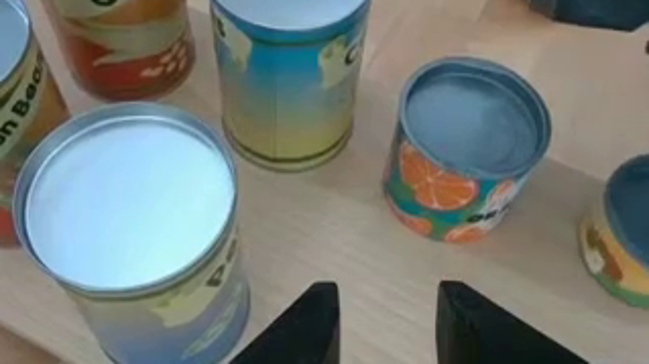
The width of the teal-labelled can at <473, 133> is 2.3 inches.
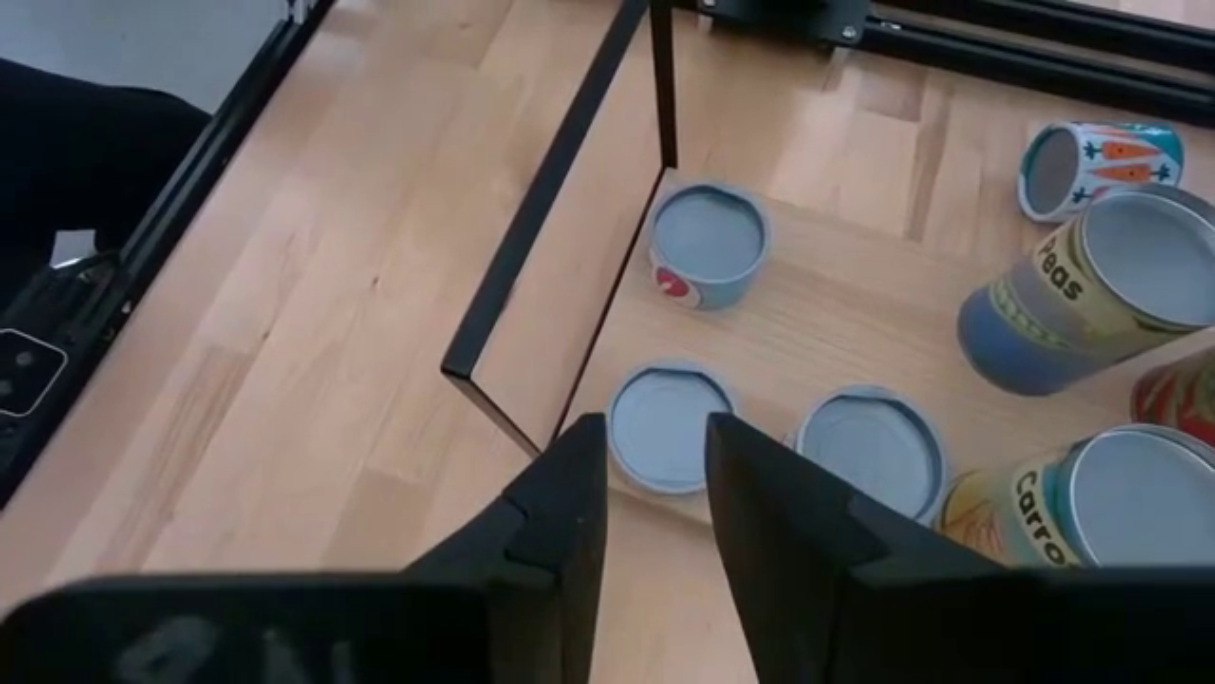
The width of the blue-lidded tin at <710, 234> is 2.4 inches.
